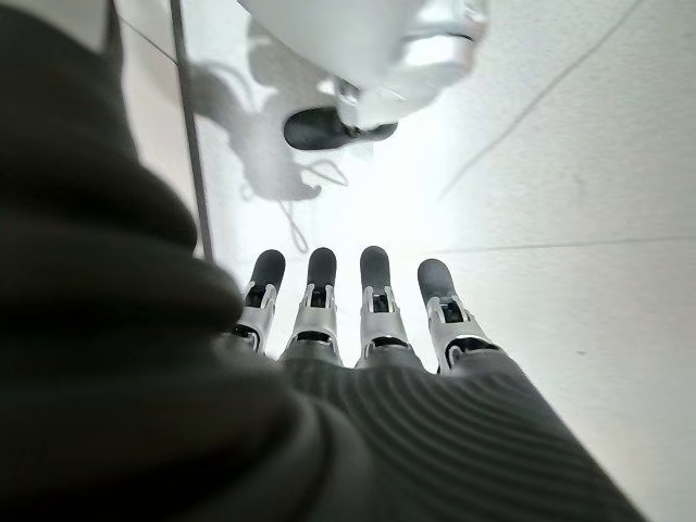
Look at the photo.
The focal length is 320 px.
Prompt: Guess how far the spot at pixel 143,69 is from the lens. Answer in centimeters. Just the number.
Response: 36.0

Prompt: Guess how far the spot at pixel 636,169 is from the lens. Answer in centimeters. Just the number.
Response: 50.7

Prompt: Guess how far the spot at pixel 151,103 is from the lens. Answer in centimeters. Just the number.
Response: 37.8

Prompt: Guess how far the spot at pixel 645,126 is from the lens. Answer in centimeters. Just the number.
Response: 50.0

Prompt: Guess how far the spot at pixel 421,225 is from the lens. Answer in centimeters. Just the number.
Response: 53.5

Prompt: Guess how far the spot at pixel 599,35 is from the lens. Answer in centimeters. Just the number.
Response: 48.8

